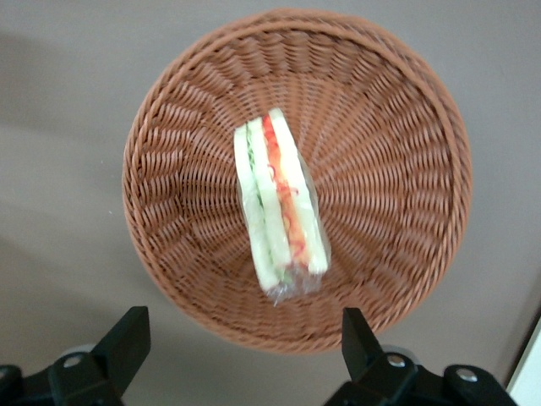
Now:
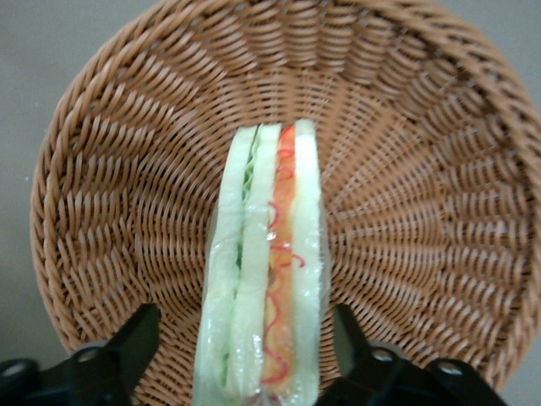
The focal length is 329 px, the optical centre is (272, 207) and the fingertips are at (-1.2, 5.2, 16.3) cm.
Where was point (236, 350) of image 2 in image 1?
[274, 246]
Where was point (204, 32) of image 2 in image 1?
[194, 78]
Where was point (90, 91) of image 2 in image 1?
[140, 138]
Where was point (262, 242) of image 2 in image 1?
[271, 189]
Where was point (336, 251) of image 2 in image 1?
[327, 187]
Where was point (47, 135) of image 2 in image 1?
[123, 174]
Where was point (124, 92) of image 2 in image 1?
[159, 132]
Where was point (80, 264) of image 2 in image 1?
[166, 250]
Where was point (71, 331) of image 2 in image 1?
[176, 293]
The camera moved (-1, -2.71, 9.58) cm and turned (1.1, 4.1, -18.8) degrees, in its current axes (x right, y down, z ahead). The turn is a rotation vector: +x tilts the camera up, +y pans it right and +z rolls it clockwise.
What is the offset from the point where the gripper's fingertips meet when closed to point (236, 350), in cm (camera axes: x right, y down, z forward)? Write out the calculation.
Match in image 1: (274, 246)
Lens distortion: small
With the camera's turn undone = (274, 246) rotated by (-1.1, -4.1, 18.8) degrees = (237, 247)
Parallax in y = 247 - 350 = -103 px
Pixels from centre = 247 - 207 = 40 px
Depth = (focal length × move down - pixels from centre × move ahead) / parallax = (329 × (-2.71) - 40 × 9.58) / (-103) = (-891.59 - 383.2) / (-103) = -1274.79 / (-103) = 12.4 cm
Right of the camera = (x - centre x) × depth / focal length = (236 - 272) × 12.4 / 329 = -1.4 cm
Down from the camera = (y - centre y) × depth / focal length = (350 - 207) × 12.4 / 329 = 5.4 cm
Offset = (right, down, depth) - fingertips = (-1.4, 5.4, 12.4) - (-1.2, 5.2, 16.3) = (-0.2, 0.2, -3.9) cm
Is that point where the fingertips would close? maybe
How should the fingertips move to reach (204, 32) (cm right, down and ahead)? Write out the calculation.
Match in image 1: (194, 78)
Lens distortion: small
With the camera's turn undone = (194, 78) rotated by (-1.1, -4.1, 18.8) degrees = (215, 61)
Parallax in y = 61 - 32 = 29 px
Pixels from centre = 61 - 207 = -146 px
Depth = (focal length × move down - pixels from centre × move ahead) / parallax = (329 × (-2.71) - (-146) × 9.58) / 29 = (-891.59 - (-1398.68)) / 29 = 507.09 / 29 = 17.5 cm
Right of the camera = (x - centre x) × depth / focal length = (204 - 272) × 17.5 / 329 = -3.6 cm
Down from the camera = (y - centre y) × depth / focal length = (32 - 207) × 17.5 / 329 = -9.3 cm
Offset = (right, down, depth) - fingertips = (-3.6, -9.3, 17.5) - (-1.2, 5.2, 16.3) = (-2.4, -14.5, 1.2) cm
Is that point where the fingertips would close? no
